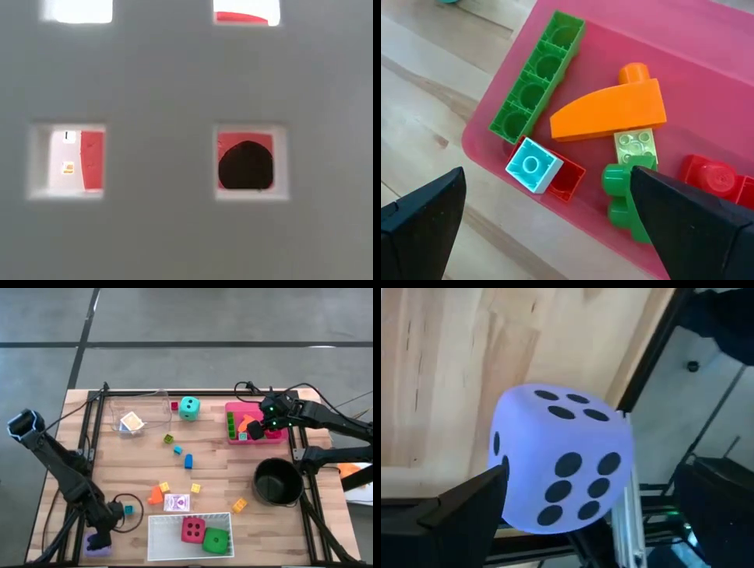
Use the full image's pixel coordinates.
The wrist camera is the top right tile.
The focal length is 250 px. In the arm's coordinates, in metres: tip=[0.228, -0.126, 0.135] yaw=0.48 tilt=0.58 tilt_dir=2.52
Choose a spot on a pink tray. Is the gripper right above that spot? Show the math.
Pink tray: pixel (749, 93)
Where the gripper would land: (580, 180)
Gap right in the picture ≈ 0.146 m
Gap up in the picture ≈ 0.076 m
Picture right, in the arm's axes = (cos(yaw), sin(yaw)) = (cos(0.48), sin(0.48)) = (0.887, 0.462)
Picture up, in the arm's axes = (-sin(yaw), cos(yaw)) = (-0.462, 0.887)
Move = gap right · picture right + gap up · picture up = 0.146 · (0.887, 0.462) + 0.076 · (-0.462, 0.887) = (0.094, 0.135) m
New position = tip + move = (0.228, -0.126) + (0.094, 0.135) = (0.322, 0.009) m
Distance to move = √(0.094² + 0.135²) = 0.165 m
Lined up (within 0.02 m)? 0.165 ≥ 0.02, so no
